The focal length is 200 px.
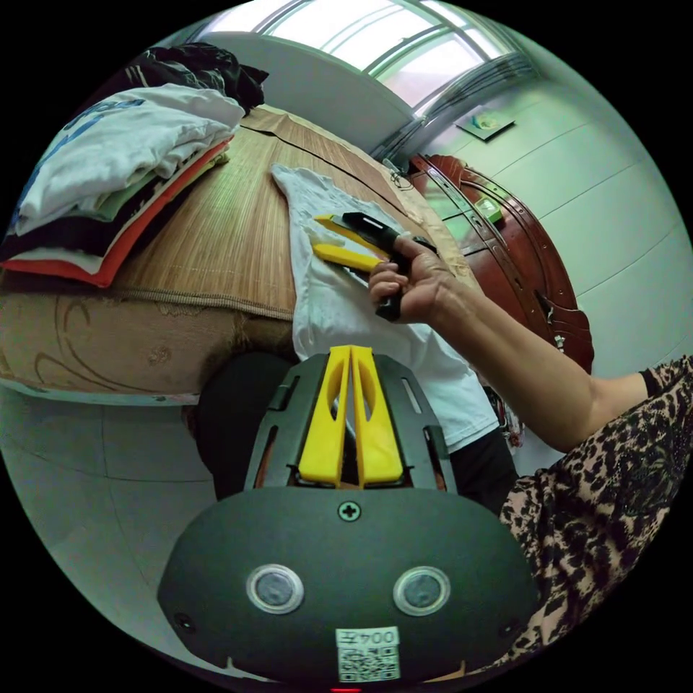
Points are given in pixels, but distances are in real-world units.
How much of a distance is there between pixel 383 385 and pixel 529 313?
4.351 feet

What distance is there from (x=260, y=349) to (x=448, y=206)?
1.80 meters

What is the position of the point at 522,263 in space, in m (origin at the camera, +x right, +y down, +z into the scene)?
(1.115, -0.579, 0.946)

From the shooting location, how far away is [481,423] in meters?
0.41

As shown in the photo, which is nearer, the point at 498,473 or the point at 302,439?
the point at 302,439

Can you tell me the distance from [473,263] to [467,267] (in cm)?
9.1

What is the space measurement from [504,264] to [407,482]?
148.4 cm

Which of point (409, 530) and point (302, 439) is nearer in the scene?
point (409, 530)

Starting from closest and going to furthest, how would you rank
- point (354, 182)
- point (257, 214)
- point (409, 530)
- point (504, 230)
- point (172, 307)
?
1. point (409, 530)
2. point (172, 307)
3. point (257, 214)
4. point (354, 182)
5. point (504, 230)

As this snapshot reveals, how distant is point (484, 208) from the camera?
3.771 feet

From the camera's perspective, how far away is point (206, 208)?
23.8cm

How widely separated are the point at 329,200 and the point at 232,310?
0.47 metres

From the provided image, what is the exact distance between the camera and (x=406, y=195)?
1.26 metres

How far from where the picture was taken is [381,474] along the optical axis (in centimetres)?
6.1

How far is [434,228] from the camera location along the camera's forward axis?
46.47 inches

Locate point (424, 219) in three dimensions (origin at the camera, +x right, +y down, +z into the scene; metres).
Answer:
(0.518, -0.920, 1.176)

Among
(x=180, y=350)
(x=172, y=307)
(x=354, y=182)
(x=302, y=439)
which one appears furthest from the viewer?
(x=354, y=182)

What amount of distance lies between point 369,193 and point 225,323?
921 mm

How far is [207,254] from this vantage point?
218 millimetres

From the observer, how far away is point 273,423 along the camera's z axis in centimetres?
7.5

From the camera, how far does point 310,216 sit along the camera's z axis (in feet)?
1.26

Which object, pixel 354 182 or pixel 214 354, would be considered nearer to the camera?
pixel 214 354

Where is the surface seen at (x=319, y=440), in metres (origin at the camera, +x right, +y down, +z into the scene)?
(-0.011, 0.032, 0.070)
